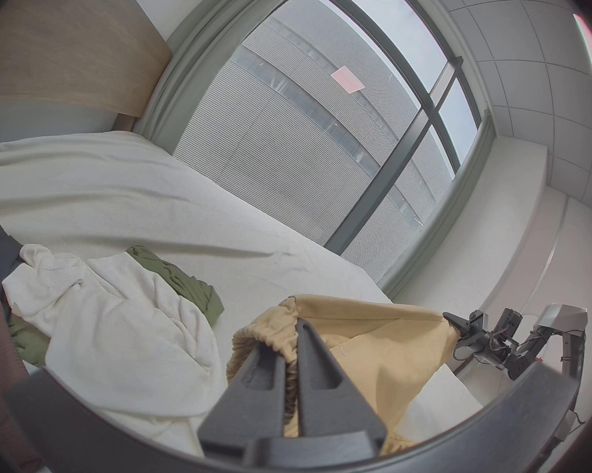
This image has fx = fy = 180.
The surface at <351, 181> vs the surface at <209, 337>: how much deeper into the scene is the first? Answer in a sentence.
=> The depth of the surface at <351, 181> minus the depth of the surface at <209, 337> comes out to 116.4cm.
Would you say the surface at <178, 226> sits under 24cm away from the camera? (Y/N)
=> N
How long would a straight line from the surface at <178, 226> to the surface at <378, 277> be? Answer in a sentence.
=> The surface at <178, 226> and the surface at <378, 277> sit about 186.9cm from each other.
